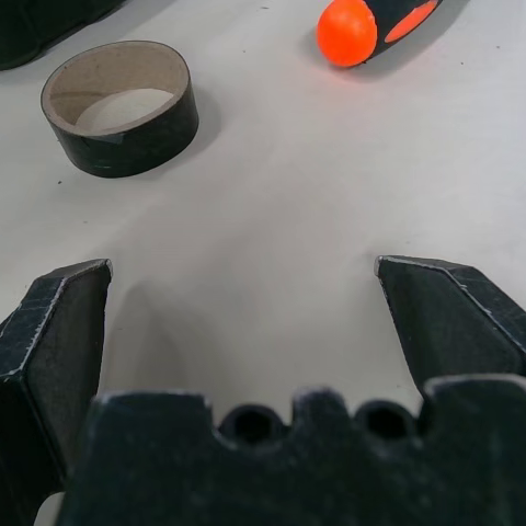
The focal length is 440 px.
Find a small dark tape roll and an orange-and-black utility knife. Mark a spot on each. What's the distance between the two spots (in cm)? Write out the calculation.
Small dark tape roll: at (125, 150), depth ≈ 12.5 cm
Orange-and-black utility knife: at (356, 30), depth ≈ 13.2 cm
Gap in the image plane ≈ 7.8 cm
Depth gap = 13.2 - 12.5 = 0.7 cm
Total distance = sqrt(gap in the image plane^2 + depth gap^2) = sqrt(7.8^2 + 0.7^2) = 7.8 cm
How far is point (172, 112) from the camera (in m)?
0.124
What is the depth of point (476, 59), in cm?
14.5
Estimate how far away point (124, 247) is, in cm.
11.7
